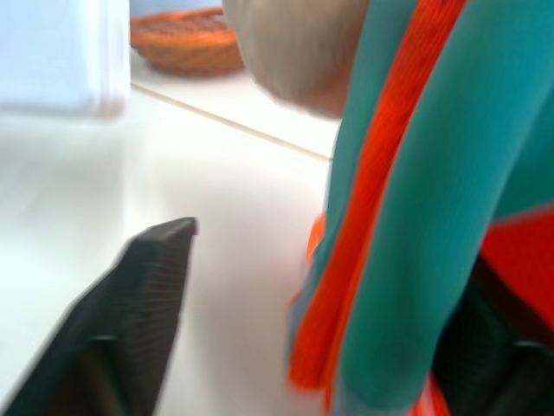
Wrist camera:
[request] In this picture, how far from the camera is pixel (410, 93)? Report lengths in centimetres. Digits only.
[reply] 6.2
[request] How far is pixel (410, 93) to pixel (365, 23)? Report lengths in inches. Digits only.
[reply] 0.9
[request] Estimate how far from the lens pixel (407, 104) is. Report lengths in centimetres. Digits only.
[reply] 6.2
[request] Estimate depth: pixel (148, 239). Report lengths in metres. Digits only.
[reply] 0.076
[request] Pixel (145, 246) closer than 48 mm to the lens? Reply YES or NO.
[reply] NO.
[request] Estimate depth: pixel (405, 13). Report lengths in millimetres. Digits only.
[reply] 65
